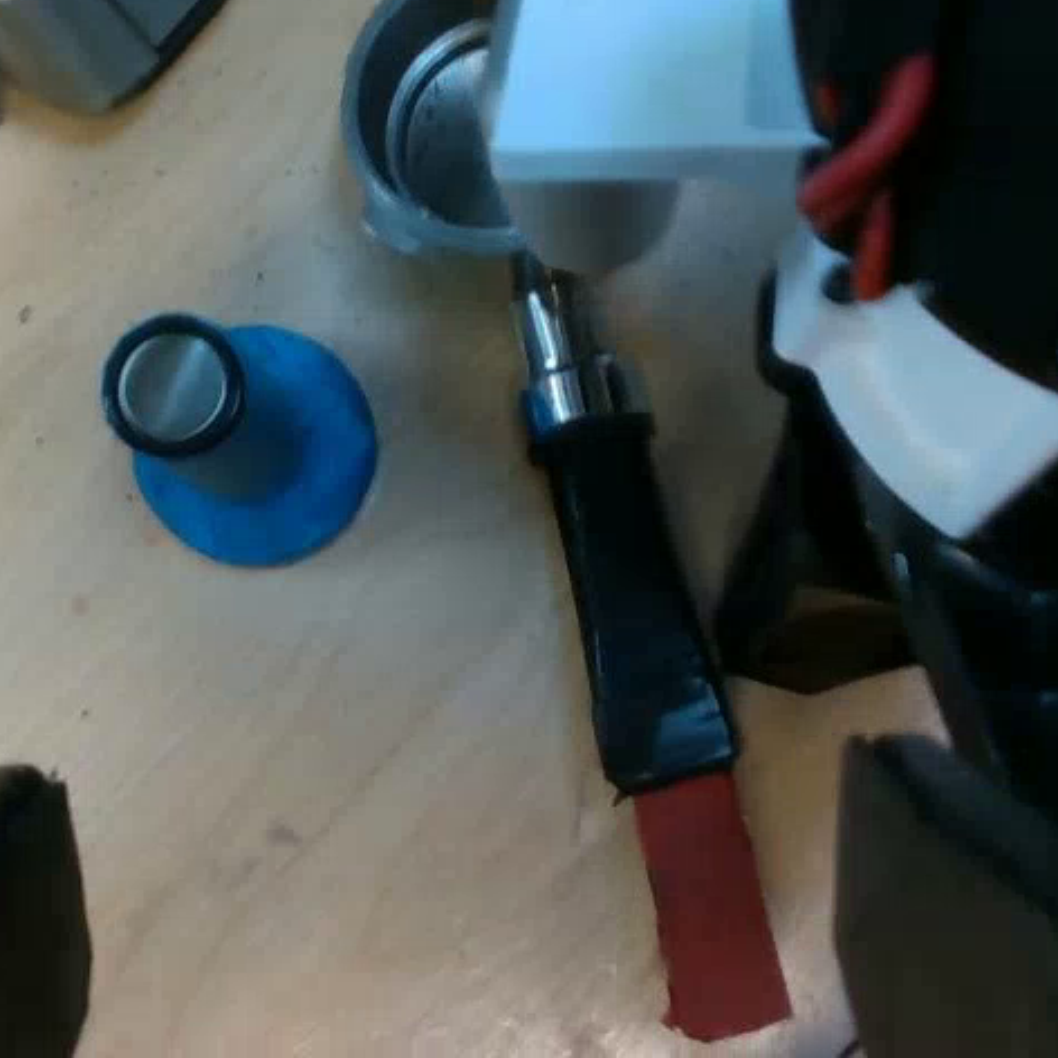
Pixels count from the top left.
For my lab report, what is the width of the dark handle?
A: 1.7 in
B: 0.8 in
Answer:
B: 0.8 in
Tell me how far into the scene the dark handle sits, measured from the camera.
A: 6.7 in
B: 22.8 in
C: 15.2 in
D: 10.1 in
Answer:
D: 10.1 in
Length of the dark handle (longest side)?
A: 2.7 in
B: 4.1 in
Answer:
A: 2.7 in
